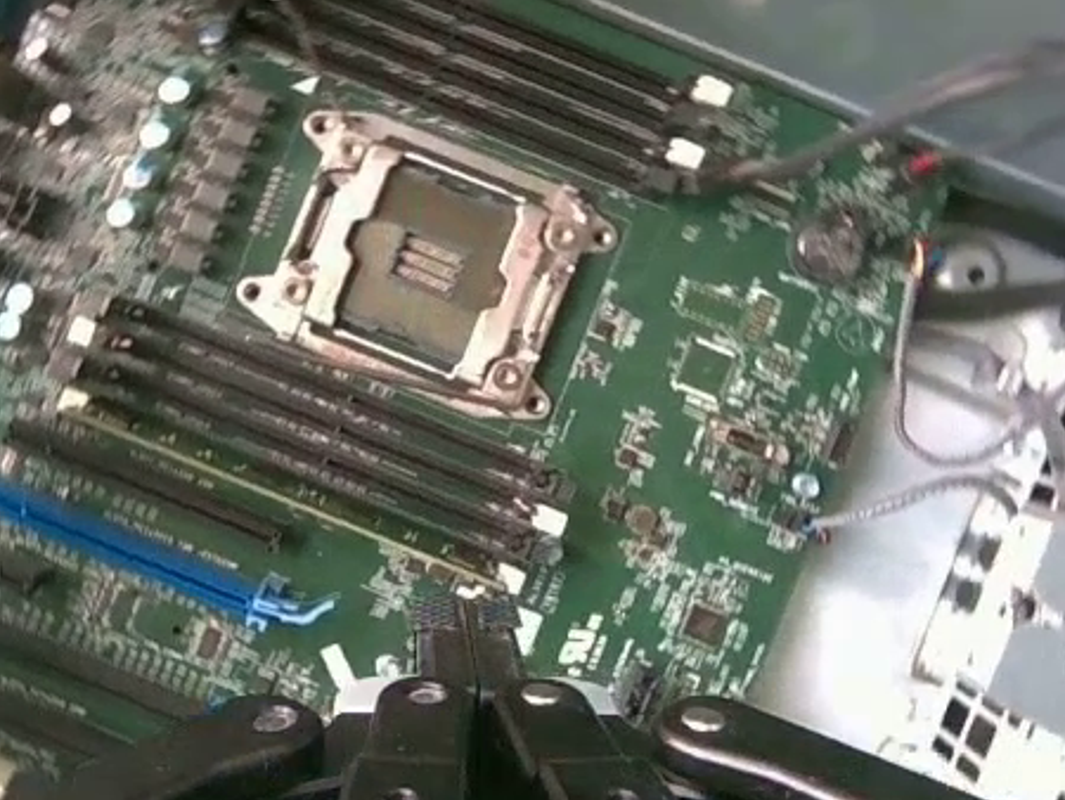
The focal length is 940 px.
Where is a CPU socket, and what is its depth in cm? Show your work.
Pixel: (424, 273)
Edges: (299, 217), (554, 314)
Apparent size = √((554 − 299)² + (314 − 217)²) = 273 px
Actual size ≈ 8.3 cm
Depth = focal length × actual size ÷ apparent size = 940 × 8.3 ÷ 273 = 28.6 cm
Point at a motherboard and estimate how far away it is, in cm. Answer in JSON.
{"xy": [346, 308], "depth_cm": 28.8}
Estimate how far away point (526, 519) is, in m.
0.283
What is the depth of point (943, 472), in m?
0.299
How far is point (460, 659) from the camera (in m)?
0.125
